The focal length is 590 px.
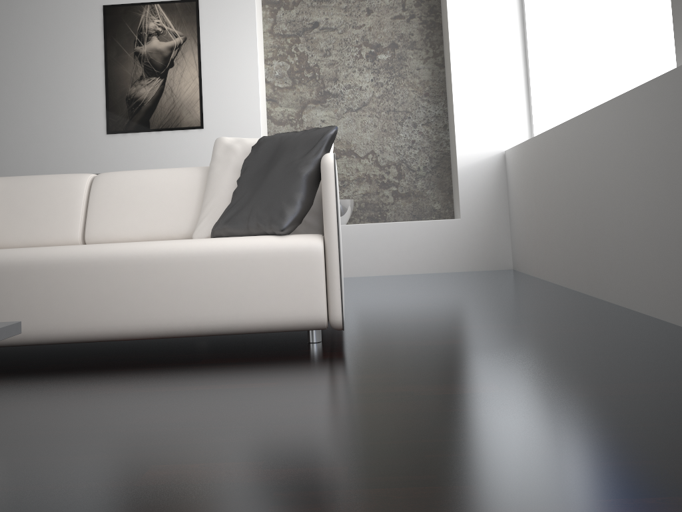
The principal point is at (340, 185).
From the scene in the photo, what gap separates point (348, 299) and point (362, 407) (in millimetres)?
1804

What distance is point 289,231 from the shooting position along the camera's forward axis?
203 cm

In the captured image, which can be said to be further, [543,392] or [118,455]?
[543,392]

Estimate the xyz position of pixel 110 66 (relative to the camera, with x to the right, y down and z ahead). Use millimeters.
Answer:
(-1768, -913, 4493)

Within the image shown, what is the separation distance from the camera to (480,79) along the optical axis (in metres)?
4.38

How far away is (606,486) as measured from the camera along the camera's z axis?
89cm

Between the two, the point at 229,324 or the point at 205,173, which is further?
the point at 205,173

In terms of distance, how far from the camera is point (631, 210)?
2.33 metres

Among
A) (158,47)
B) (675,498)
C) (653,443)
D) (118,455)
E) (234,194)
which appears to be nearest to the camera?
(675,498)

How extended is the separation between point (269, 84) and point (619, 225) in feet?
9.92

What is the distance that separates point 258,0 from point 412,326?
10.5ft

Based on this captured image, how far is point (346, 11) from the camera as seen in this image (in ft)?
15.5

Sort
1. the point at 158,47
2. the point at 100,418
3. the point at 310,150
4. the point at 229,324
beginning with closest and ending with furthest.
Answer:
the point at 100,418 < the point at 229,324 < the point at 310,150 < the point at 158,47

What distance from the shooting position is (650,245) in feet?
7.20

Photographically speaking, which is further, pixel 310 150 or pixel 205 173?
pixel 205 173

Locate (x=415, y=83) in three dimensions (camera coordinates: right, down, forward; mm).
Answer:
(598, -817, 4677)

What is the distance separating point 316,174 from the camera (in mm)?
2129

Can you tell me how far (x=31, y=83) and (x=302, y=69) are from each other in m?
2.08

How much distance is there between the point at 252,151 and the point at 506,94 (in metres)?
2.54

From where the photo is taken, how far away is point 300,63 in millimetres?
4724

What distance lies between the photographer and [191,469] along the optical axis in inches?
40.7

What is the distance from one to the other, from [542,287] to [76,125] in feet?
11.5

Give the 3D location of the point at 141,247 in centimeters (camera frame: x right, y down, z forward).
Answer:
(-68, 21, 199)
